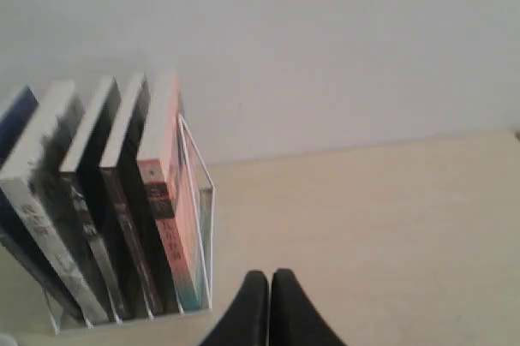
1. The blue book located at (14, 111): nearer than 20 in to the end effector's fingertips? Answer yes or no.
Yes.
